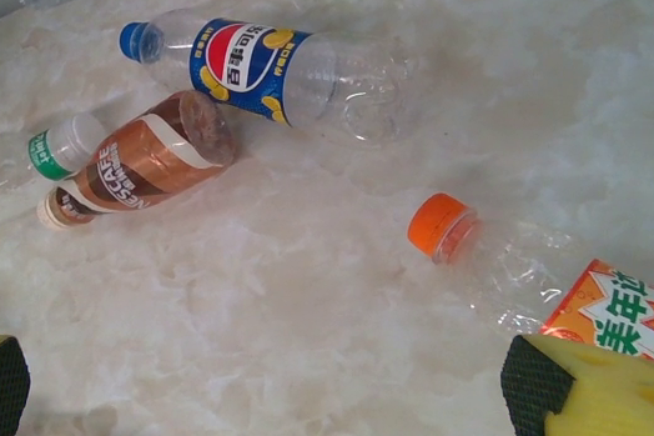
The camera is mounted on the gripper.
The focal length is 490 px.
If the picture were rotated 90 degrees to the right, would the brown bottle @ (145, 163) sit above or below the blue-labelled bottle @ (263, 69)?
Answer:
Above
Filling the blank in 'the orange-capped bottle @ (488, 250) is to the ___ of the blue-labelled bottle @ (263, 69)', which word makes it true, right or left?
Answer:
Right
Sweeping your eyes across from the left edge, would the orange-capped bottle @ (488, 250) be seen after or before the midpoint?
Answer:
After
